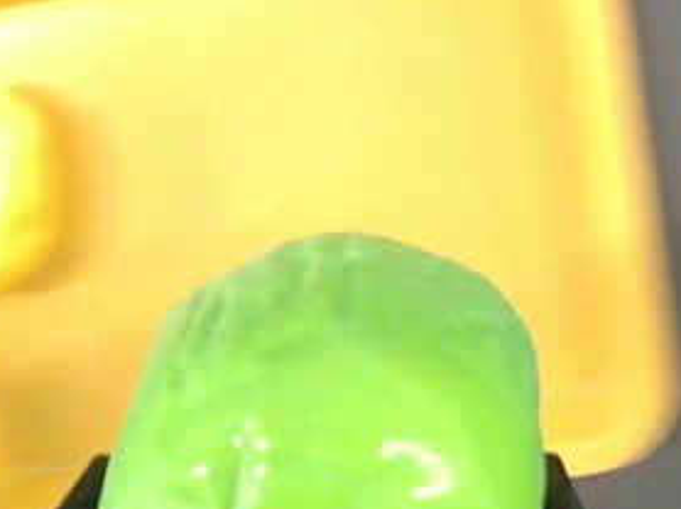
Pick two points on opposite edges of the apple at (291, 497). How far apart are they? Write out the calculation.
Real size ≈ 5.7 cm
Edge pixels: (101, 497), (542, 497)
Size in pixels = 542 − 101 = 441 px
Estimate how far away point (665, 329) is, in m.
0.414
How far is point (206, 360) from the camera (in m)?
0.123
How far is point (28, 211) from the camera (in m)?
0.373
